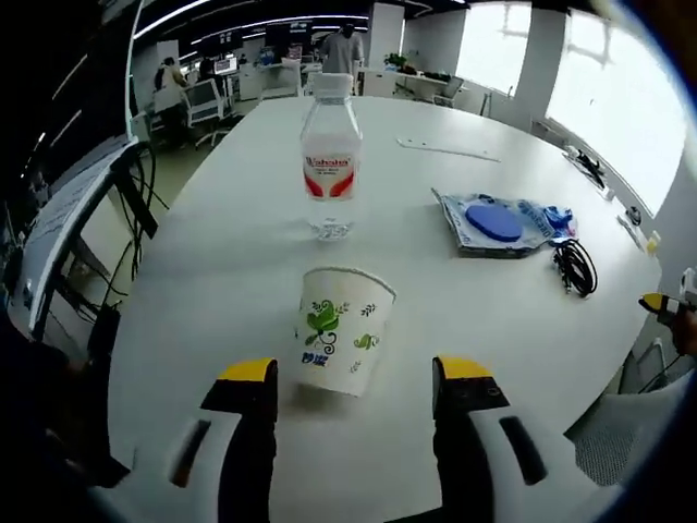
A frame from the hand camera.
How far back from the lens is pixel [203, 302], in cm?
Roughly 20.2 cm.
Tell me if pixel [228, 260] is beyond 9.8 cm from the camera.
Yes.
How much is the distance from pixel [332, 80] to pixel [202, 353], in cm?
Roughly 26.2 cm.
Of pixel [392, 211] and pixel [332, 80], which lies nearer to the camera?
Pixel [332, 80].
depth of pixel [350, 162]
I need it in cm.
Roughly 18.8 cm.
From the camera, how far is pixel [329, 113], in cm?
Roughly 15.8 cm.
